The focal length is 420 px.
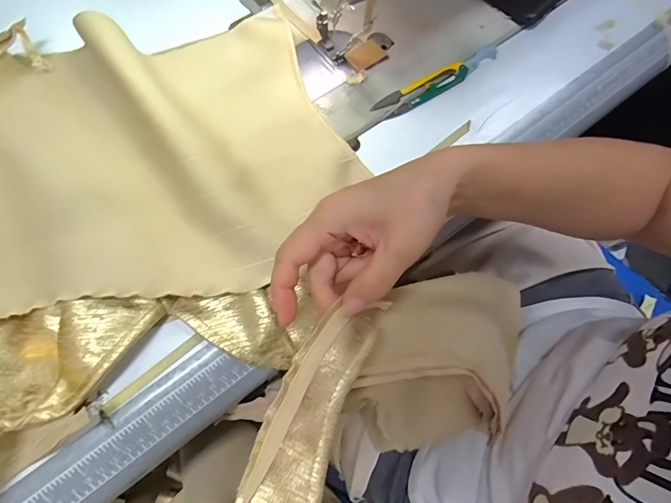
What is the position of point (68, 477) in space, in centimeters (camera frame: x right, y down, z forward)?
(-18.3, 15.5, 28.8)

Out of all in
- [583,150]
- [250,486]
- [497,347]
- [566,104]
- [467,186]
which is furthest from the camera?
[566,104]

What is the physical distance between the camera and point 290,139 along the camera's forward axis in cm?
36.9

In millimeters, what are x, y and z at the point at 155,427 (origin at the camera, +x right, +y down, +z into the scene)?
(-131, 128, 305)

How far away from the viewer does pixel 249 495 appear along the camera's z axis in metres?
0.22

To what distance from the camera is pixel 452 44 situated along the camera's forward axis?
1.384ft

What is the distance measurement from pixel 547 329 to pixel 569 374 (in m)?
0.10

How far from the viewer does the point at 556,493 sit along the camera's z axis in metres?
0.24

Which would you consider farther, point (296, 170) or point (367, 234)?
point (296, 170)

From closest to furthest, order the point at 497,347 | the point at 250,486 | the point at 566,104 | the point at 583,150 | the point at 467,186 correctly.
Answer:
the point at 250,486 < the point at 467,186 < the point at 583,150 < the point at 497,347 < the point at 566,104

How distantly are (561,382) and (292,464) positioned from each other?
0.21 metres

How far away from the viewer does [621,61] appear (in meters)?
0.43

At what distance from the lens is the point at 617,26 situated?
428 millimetres

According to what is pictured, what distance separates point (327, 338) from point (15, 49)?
407 mm

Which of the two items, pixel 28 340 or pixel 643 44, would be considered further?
pixel 643 44

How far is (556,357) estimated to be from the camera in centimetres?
35.4

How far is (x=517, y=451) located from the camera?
0.31m

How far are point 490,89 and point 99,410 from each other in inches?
17.02

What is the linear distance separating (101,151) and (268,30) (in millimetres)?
192

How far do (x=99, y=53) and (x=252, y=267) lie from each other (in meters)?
0.23

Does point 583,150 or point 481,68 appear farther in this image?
point 481,68

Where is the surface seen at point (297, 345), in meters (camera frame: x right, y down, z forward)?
(-0.030, 0.074, 0.329)

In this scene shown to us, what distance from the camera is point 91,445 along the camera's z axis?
29.1 centimetres
